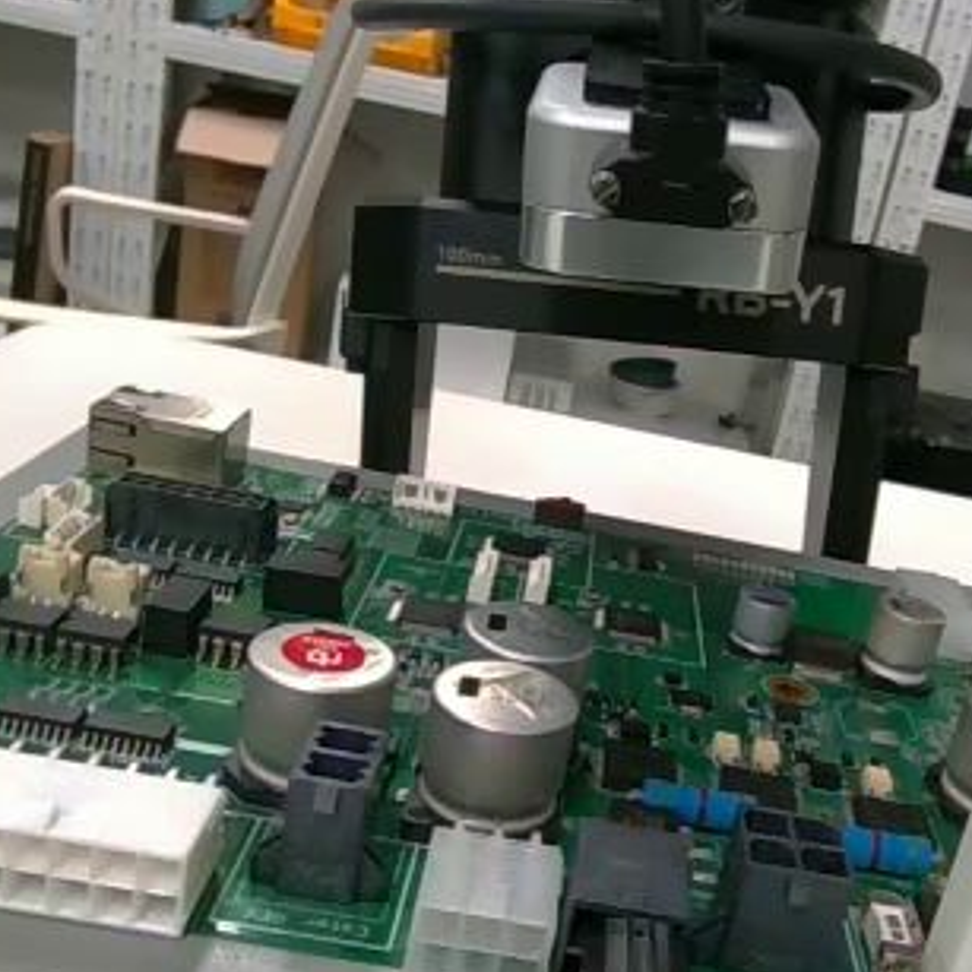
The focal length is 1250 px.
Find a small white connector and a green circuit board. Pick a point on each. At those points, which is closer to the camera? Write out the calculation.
Small white connector: at (486, 913), depth ≈ 12.6 cm
Green circuit board: at (685, 682), depth ≈ 20.6 cm
Comparison: 12.6 < 20.6
Closer to the camera: small white connector
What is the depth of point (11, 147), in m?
2.540
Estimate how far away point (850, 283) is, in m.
0.233
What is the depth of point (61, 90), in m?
2.504
